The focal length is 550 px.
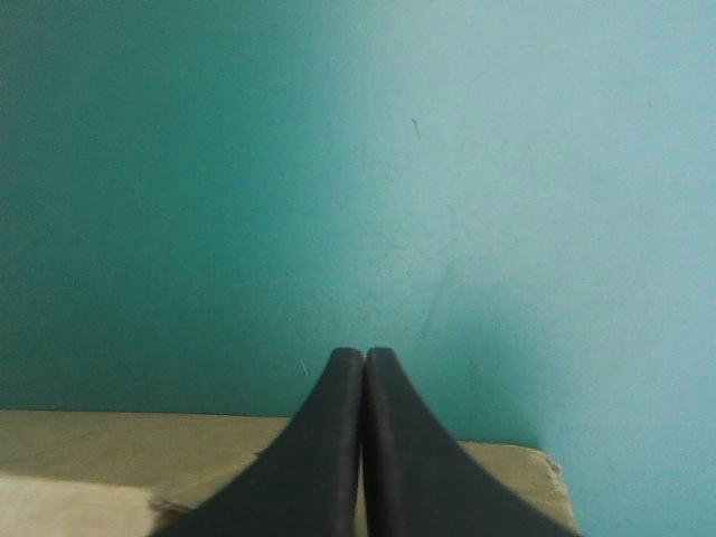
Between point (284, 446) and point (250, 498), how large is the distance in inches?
0.55

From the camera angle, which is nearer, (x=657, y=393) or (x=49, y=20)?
(x=657, y=393)

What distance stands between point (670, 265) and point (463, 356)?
0.374 feet

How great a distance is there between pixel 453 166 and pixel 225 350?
173 millimetres

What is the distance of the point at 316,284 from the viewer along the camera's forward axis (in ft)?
1.06

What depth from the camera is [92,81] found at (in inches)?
14.78

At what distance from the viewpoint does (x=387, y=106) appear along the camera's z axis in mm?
329

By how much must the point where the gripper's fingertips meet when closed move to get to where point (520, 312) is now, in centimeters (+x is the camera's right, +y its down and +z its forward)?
(8.6, 0.5, 17.4)

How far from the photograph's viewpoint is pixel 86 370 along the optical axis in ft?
1.14

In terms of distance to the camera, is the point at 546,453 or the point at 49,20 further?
the point at 49,20

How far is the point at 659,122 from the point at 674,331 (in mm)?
109

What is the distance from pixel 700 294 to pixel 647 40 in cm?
13.8

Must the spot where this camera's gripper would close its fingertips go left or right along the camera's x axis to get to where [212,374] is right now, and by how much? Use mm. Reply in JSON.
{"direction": "left", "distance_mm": 88}

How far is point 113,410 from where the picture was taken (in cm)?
34.1

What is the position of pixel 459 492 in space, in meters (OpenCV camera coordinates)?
(0.013, 0.031, 0.069)

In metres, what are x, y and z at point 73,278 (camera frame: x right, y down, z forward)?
(-0.183, 0.023, 0.359)

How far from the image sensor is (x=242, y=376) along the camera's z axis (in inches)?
12.83

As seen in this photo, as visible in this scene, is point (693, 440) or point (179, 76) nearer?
point (693, 440)

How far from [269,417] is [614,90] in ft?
0.87

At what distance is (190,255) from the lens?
34.4 centimetres

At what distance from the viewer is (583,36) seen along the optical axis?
31.0 cm

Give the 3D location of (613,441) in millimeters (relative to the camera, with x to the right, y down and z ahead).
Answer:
(128, 99, 277)

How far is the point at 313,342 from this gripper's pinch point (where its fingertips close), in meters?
0.20

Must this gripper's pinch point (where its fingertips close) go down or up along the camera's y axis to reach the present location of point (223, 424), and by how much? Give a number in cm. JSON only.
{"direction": "down", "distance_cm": 6.7}

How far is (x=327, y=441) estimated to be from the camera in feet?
0.27
